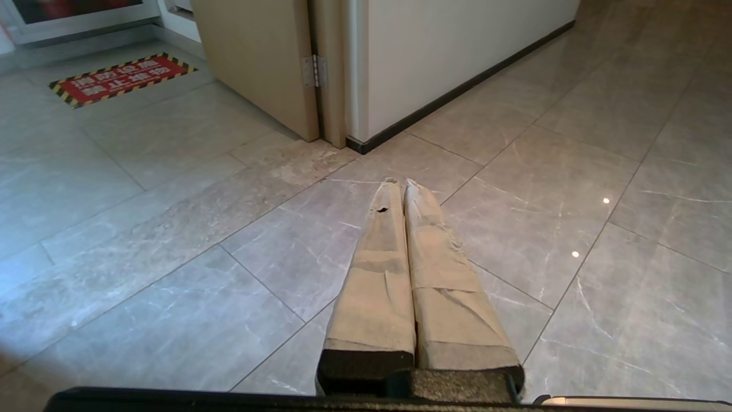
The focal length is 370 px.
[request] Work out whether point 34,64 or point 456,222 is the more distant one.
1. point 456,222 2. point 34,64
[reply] 2. point 34,64
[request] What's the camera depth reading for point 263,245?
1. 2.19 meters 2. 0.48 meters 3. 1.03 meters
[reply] 3. 1.03 meters
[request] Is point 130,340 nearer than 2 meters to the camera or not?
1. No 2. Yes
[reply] 2. Yes
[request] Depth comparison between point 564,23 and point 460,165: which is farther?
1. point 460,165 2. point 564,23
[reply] 2. point 564,23
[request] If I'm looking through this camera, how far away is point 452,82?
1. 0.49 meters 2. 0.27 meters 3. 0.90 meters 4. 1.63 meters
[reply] 4. 1.63 meters
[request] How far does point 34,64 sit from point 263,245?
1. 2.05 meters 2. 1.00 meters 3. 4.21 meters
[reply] 1. 2.05 meters
